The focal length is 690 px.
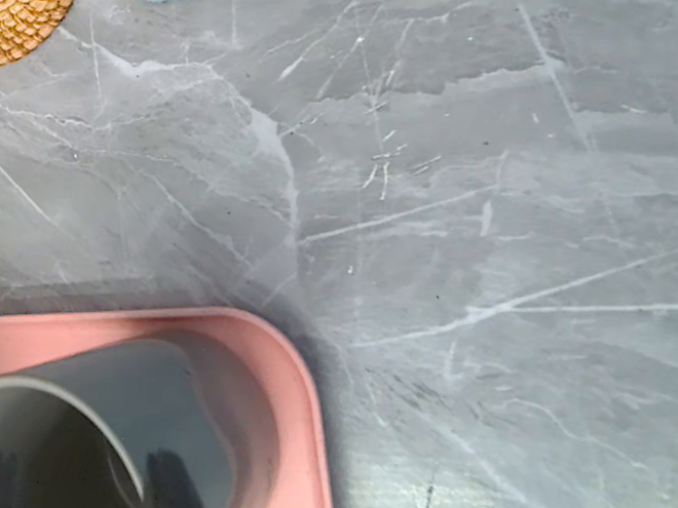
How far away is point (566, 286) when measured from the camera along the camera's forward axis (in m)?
0.274

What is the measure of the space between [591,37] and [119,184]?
0.603 feet

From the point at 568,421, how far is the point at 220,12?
18.1 cm

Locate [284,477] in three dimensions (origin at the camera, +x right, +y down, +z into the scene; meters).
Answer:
(-0.024, 0.076, 0.289)

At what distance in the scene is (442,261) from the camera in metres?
0.279

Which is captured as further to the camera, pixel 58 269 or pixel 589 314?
pixel 58 269

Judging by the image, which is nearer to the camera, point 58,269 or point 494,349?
point 494,349

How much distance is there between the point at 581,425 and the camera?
0.275 m

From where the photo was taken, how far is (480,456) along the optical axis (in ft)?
0.921

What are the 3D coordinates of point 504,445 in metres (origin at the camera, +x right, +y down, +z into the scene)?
(0.048, 0.056, 0.279)

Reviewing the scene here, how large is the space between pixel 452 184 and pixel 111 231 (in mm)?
139

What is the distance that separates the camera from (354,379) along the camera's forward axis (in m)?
0.286

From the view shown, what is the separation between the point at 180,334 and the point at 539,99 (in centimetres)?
15.5

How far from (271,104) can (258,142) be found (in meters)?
0.016

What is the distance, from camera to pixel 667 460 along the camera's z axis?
0.893 ft

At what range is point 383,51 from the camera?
0.278 meters

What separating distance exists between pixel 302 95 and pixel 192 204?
62 mm

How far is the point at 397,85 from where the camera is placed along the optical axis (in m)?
0.278

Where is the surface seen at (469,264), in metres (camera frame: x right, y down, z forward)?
(0.041, 0.001, 0.278)

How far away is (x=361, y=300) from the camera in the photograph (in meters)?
0.285
